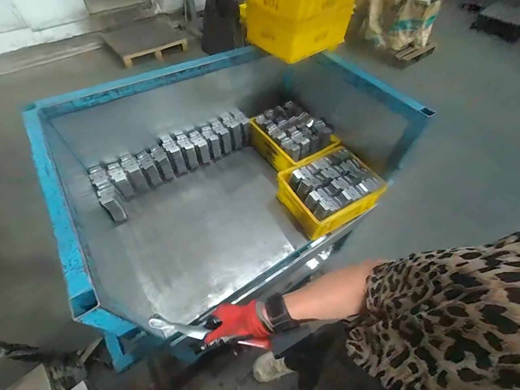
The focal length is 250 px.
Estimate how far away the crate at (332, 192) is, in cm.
99.9
